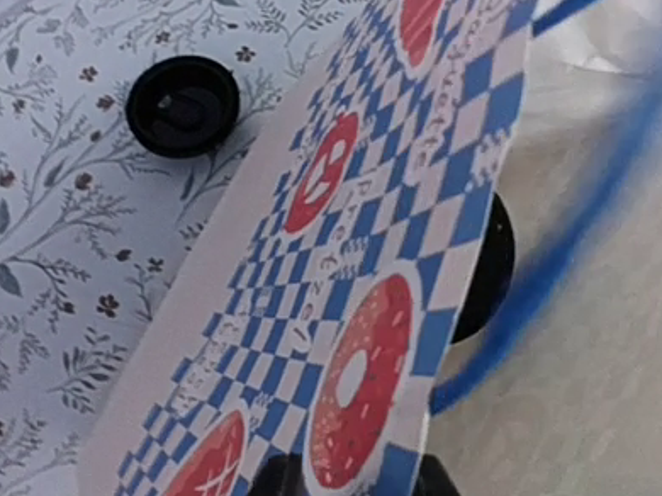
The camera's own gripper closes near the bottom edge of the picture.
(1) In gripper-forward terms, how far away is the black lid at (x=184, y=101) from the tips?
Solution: Around 14.7 in.
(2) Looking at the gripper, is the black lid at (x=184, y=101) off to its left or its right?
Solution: Left.
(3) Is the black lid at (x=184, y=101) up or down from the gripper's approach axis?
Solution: Down.
